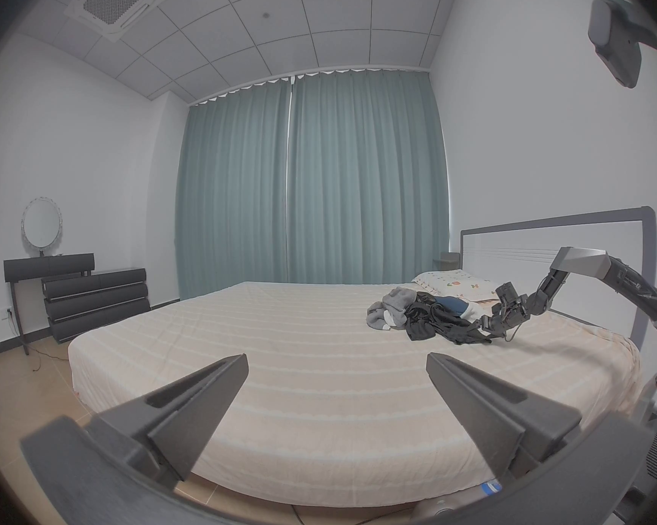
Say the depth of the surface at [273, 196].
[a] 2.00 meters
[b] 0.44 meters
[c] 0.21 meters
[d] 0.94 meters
a
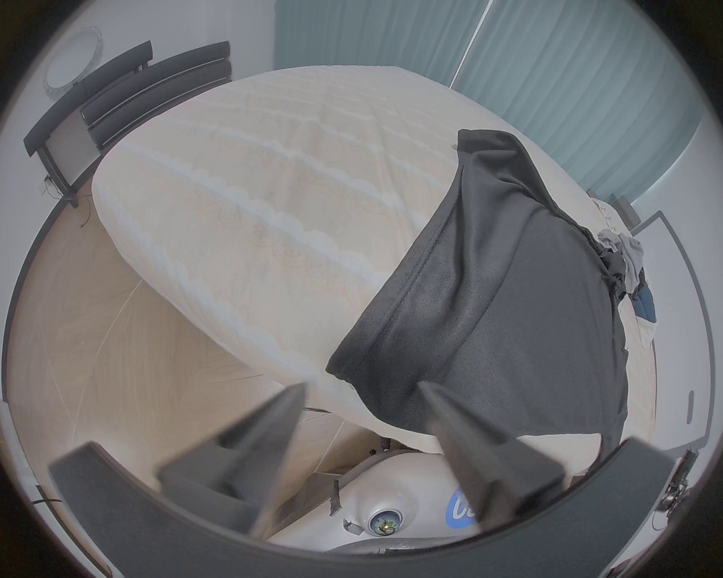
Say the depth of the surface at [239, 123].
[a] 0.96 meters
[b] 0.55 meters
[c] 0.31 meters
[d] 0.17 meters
d
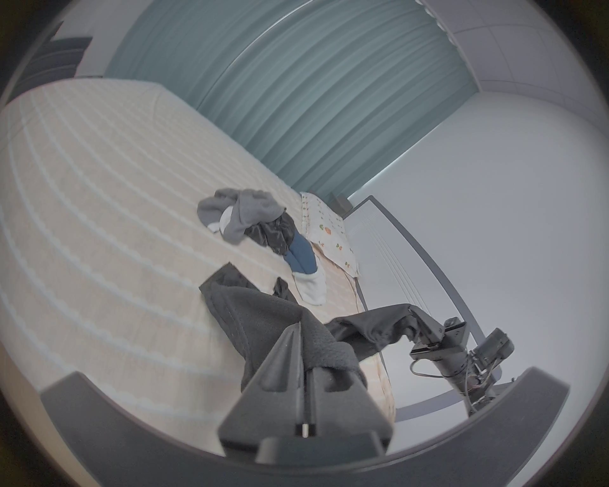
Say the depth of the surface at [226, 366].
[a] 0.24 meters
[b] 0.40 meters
a
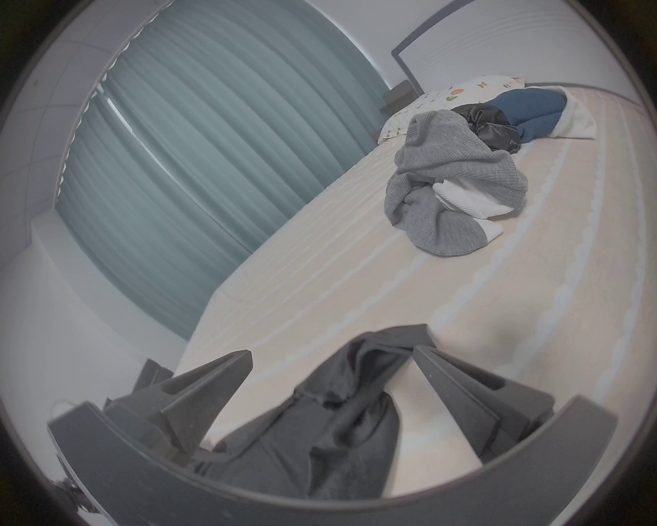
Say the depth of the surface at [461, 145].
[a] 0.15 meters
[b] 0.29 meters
a
